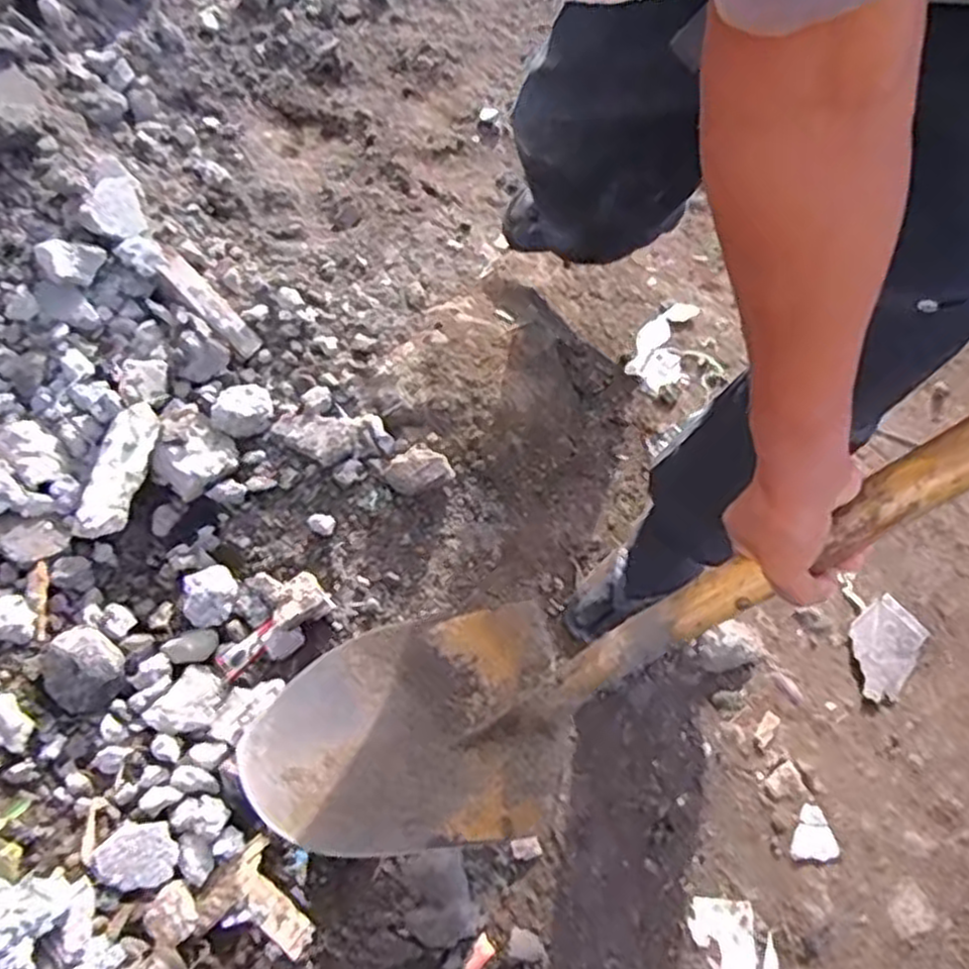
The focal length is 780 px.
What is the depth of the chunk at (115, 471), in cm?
83.7
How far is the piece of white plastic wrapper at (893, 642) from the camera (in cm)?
94.5
